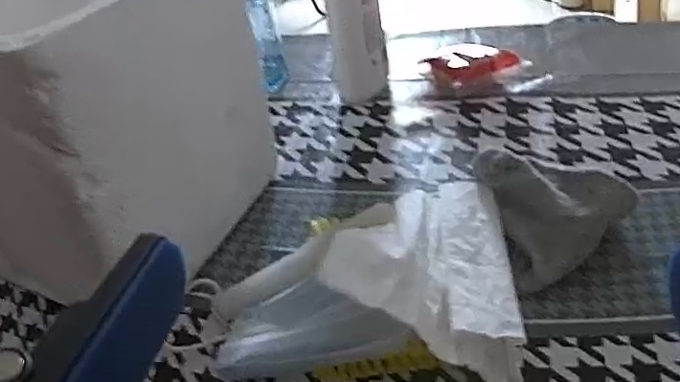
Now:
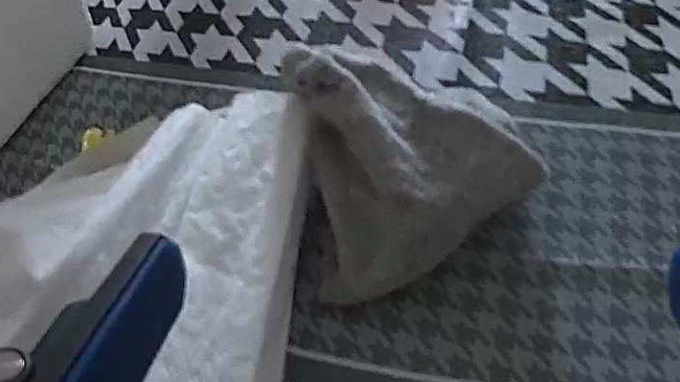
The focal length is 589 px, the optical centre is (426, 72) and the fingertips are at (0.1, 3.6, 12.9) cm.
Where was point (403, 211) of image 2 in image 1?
[569, 225]
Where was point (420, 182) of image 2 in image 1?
[577, 208]
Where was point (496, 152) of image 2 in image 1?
[616, 188]
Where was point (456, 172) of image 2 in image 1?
[596, 200]
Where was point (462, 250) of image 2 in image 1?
[594, 255]
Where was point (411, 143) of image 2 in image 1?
[563, 191]
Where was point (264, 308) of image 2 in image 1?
[510, 278]
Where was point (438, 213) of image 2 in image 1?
[592, 221]
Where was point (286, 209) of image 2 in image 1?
[500, 235]
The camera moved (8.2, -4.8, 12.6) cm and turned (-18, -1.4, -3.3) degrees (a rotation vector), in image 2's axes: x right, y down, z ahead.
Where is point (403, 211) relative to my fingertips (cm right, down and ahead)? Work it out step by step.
Match in image 1: (569, 225)
Lens distortion: too large to triangulate
Depth by eye ≈ 15.8 cm
Right of the camera = (x - centre x) * depth / focal length = (403 - 426) * 15.8 / 589 = -0.6 cm
Down from the camera = (y - centre y) * depth / focal length = (211 - 72) * 15.8 / 589 = 3.7 cm
From the fingertips = (right, down, depth) - fingertips = (-0.6, 3.7, 15.8) - (0.1, 3.6, 12.9) = (-0.7, 0.1, 2.9) cm
Between the fingers? no
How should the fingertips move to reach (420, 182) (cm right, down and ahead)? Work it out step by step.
Match in image 1: (577, 208)
Lens distortion: small
With the camera's turn undone = (577, 208) rotated by (18, 1.4, 3.3) degrees = (586, 30)
Shift in x = 586 - 420 = 166 px
Pixels from centre = 586 - 426 = 160 px
Depth = (focal length * move right - pixels from centre * move ahead) / shift = (589 * 8.2 - 160 * 12.6) / 166 = (4829.8 - 2016) / 166 = 2813.8 / 166 = 17.0 cm
Right of the camera = (x - centre x) * depth / focal length = (420 - 426) * 17.0 / 589 = -0.2 cm
Down from the camera = (y - centre y) * depth / focal length = (182 - 72) * 17.0 / 589 = 3.2 cm
From the fingertips = (right, down, depth) - fingertips = (-0.2, 3.2, 17.0) - (0.1, 3.6, 12.9) = (-0.3, -0.4, 4.1) cm
Between the fingers? no
